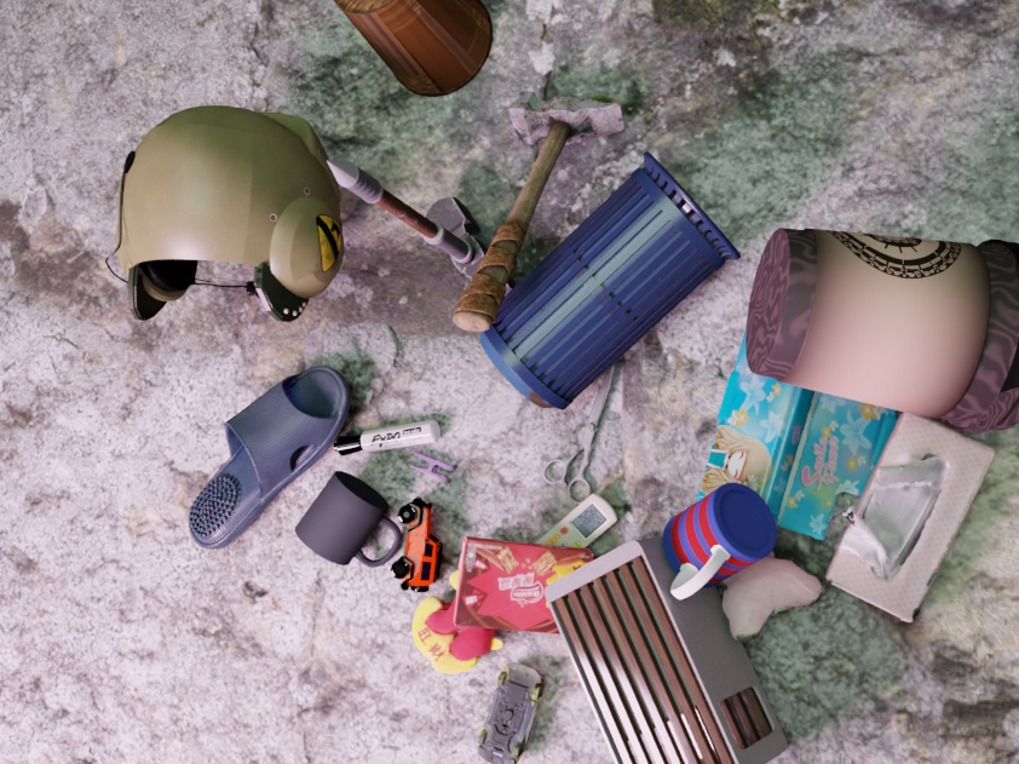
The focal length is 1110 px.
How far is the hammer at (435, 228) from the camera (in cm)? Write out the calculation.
Edges: (330, 158), (479, 265)
Real size across the view ≈ 18.0 cm
Size in pixels = √((479 − 330)² + (265 − 158)²) = 183 px
Distance = focal length × real size / size in pixels = 1110 × 18.0 / 183 = 109.2 cm
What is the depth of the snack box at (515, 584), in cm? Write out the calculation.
Edges: (462, 545), (593, 559)
Real size across the view ≈ 13.4 cm
Size in pixels = √((593 − 462)² + (559 − 545)²) = 132 px
Distance = focal length × real size / size in pixels = 1110 × 13.4 / 132 = 112.7 cm
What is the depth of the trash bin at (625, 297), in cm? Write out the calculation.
Edges: (501, 374), (694, 200)
Real size across the view ≈ 26.1 cm
Size in pixels = √((694 − 501)² + (374 − 200)²) = 260 px
Distance = focal length × real size / size in pixels = 1110 × 26.1 / 260 = 111.4 cm
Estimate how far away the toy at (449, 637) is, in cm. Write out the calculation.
Edges: (423, 599), (499, 649)
Real size across the view ≈ 9.5 cm
Size in pixels = √((499 − 423)² + (649 − 599)²) = 91 px
Distance = focal length × real size / size in pixels = 1110 × 9.5 / 91 = 115.9 cm
